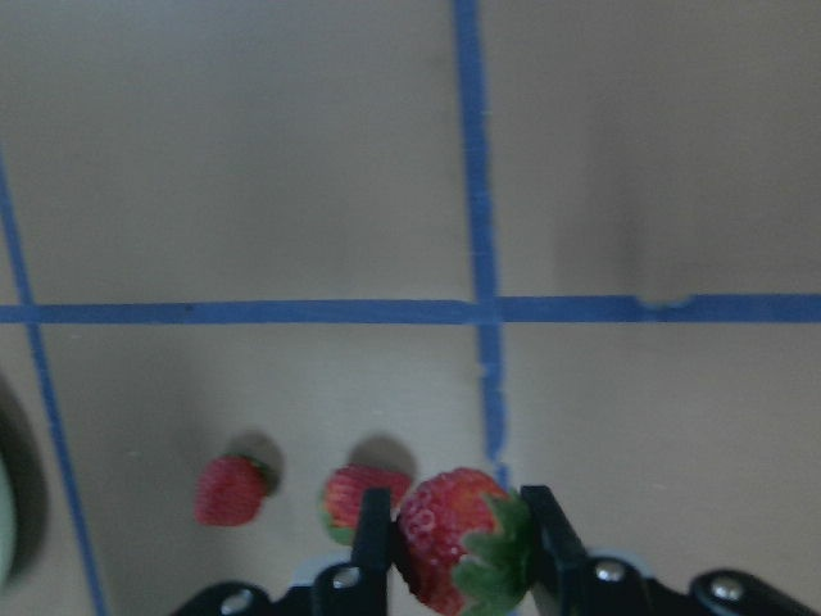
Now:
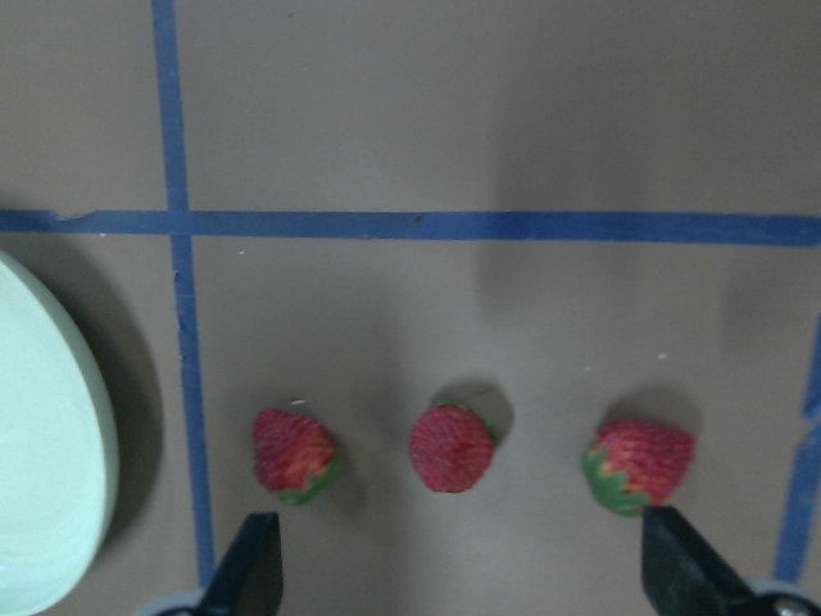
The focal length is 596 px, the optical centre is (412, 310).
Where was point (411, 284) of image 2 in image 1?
[194, 359]
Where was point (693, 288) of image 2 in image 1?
[390, 358]
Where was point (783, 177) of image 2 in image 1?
[437, 270]
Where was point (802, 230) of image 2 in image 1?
[458, 311]
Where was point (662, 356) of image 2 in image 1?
[378, 411]
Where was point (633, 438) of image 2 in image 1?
[342, 482]
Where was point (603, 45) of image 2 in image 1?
[294, 172]
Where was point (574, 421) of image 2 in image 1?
[326, 464]
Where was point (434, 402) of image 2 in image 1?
[227, 450]
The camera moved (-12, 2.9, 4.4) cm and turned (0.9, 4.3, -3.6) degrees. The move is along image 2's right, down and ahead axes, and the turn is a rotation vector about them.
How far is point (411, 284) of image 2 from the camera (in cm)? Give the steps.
Match in image 1: (194, 359)
Lens distortion: small
Corrected for the turn = (194, 359) rotated by (-0.9, -4.3, 3.6) degrees = (138, 354)
Disparity in x = 138 - 411 = -273 px
Pixels from centre = 138 - 412 = -274 px
Depth = (focal length · move right - pixels from centre · move ahead) / disparity = (596 · (-12) - (-274) · 4.4) / (-273) = (-7152 - (-1205.6)) / (-273) = -5946.4 / (-273) = 21.8 cm
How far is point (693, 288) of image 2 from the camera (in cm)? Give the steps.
Match in image 1: (390, 358)
Lens distortion: small
Corrected for the turn = (390, 358) rotated by (-0.9, -4.3, 3.6) degrees = (342, 365)
Disparity in x = 342 - 693 = -351 px
Pixels from centre = 342 - 412 = -70 px
Depth = (focal length · move right - pixels from centre · move ahead) / disparity = (596 · (-12) - (-70) · 4.4) / (-351) = (-7152 - (-308)) / (-351) = -6844 / (-351) = 19.5 cm
